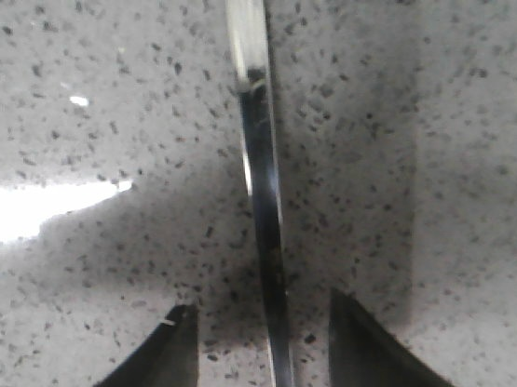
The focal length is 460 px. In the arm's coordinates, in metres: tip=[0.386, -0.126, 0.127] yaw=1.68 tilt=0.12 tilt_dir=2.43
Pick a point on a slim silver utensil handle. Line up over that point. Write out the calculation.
Slim silver utensil handle: at (263, 206)
Spot straight below the gripper: (263, 307)
Error right in the image ≈ 0.001 m
Error up in the image ≈ 0.030 m
Image right, in the arm's axes = (cos(yaw), sin(yaw)) = (cos(1.68), sin(1.68)) = (-0.109, 0.994)
Image up, in the arm's axes = (-sin(yaw), cos(yaw)) = (-0.994, -0.109)
Move = error right × image right + error up × image up = 0.001 × (-0.109, 0.994) + 0.030 × (-0.994, -0.109) = (-0.030, -0.002) m
New position = tip + move = (0.386, -0.126) + (-0.030, -0.002) = (0.356, -0.128) m
Distance to move = √((-0.030)² + (-0.002)²) = 0.030 m
Lined up already (within 0.02 m)? 0.030 ≥ 0.02, so no
